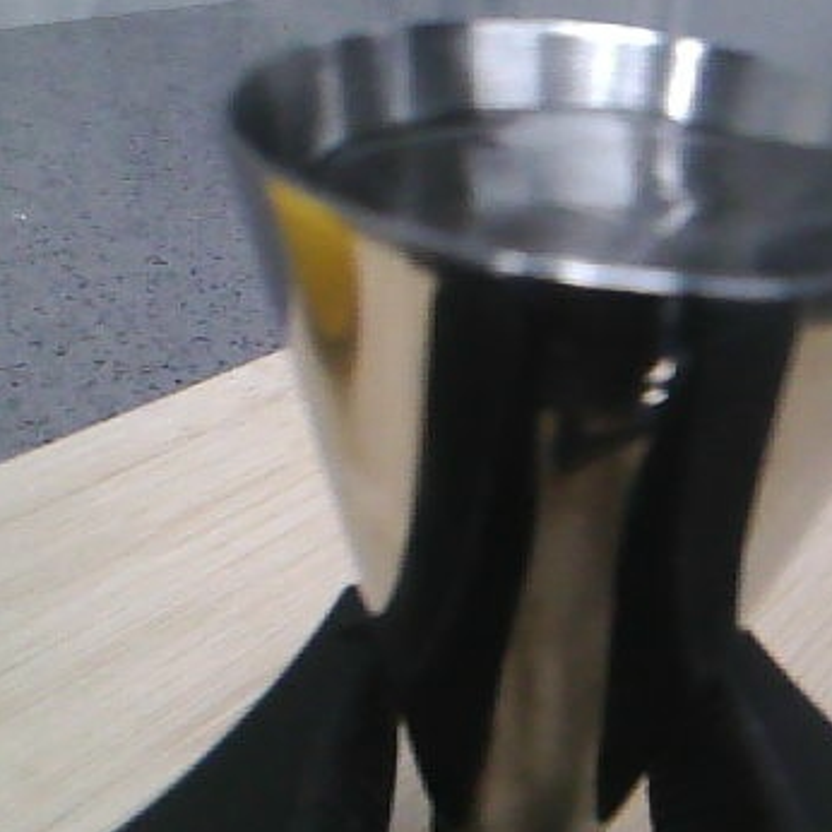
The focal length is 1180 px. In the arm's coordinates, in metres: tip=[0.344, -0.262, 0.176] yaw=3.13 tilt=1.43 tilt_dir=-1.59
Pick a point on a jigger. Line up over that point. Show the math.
Jigger: pixel (611, 282)
Spot straight below the gripper: (531, 667)
Error right in the image ≈ -0.003 m
Error up in the image ≈ -0.037 m, after correcting for the viewing angle (in raw pixels, the point is above the landing spot)
Image right, in the arm's axes = (cos(yaw), sin(yaw)) = (cos(3.13), sin(3.13)) = (-1.000, 0.012)
Image up, in the arm's axes = (-sin(yaw), cos(yaw)) = (-0.012, -1.000)
Move = error right × image right + error up × image up = -0.003 × (-1.000, 0.012) + (-0.037) × (-0.012, -1.000) = (0.003, 0.037) m
New position = tip + move = (0.344, -0.262) + (0.003, 0.037) = (0.347, -0.225) m
Length of the move = √(0.003² + 0.037²) = 0.037 m
Already lined up (within 0.02 m)? 0.037 ≥ 0.02, so no
